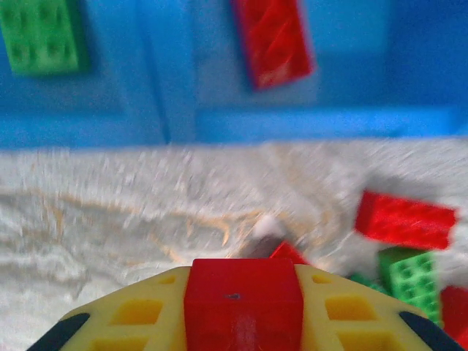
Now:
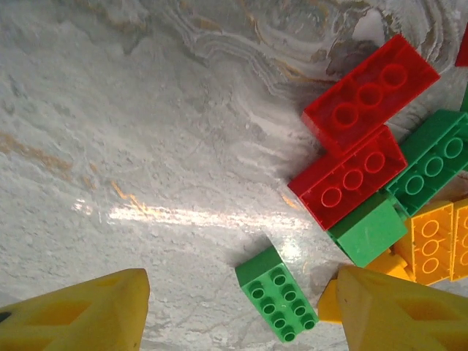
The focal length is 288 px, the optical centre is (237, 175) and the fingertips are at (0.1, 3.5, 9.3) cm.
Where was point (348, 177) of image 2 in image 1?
out of view
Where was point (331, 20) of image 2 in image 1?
[231, 231]
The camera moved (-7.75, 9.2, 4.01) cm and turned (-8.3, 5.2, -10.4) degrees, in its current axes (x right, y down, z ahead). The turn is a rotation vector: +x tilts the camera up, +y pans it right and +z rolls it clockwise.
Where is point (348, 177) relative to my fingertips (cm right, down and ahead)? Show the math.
In image 1: out of view, so can't triangulate
Estimated depth ≈ 17.0 cm
Right of the camera = (x - centre x) × depth / focal length = (348 - 237) × 17.0 / 288 = 6.6 cm
Down from the camera = (y - centre y) × depth / focal length = (177 - 175) × 17.0 / 288 = 0.1 cm
From the fingertips = (right, down, depth) - fingertips = (6.6, 0.1, 17.0) - (0.1, 3.5, 9.3) = (6.5, -3.4, 7.7) cm
Between the fingers? no
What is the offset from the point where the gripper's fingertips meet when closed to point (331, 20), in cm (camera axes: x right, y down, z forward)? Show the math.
In image 1: (231, 231)
Lens distortion: small
Without the rotation = (231, 231) rotated by (8.3, -5.2, 10.4) degrees = (199, 185)
Shift in y = 185 - 20 = 165 px
Pixels from centre = 185 - 175 = 10 px
Depth = (focal length × move down - pixels from centre × move ahead) / shift = (288 × 9.2 - 10 × 4.01) / 165 = (2649.6 - 40.1) / 165 = 2609.5 / 165 = 15.8 cm
Right of the camera ≈ 5.2 cm
Down from the camera ≈ -8.7 cm
From the fingertips = (right, down, depth) - fingertips = (5.2, -8.7, 15.8) - (0.1, 3.5, 9.3) = (5.1, -12.2, 6.5) cm
Between the fingers? no
